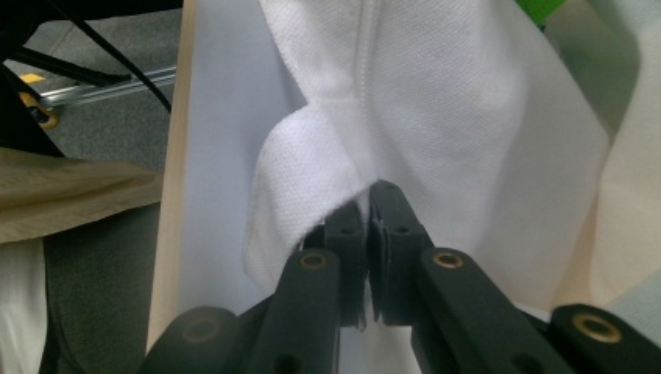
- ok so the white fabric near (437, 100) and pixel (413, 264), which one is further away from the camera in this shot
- the white fabric near (437, 100)
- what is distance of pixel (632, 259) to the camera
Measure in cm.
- roughly 16 cm
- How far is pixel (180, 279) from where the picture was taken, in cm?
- roughly 20 cm
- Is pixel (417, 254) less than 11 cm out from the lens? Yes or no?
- yes
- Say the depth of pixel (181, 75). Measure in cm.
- roughly 28 cm
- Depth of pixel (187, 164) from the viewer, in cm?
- roughly 23 cm
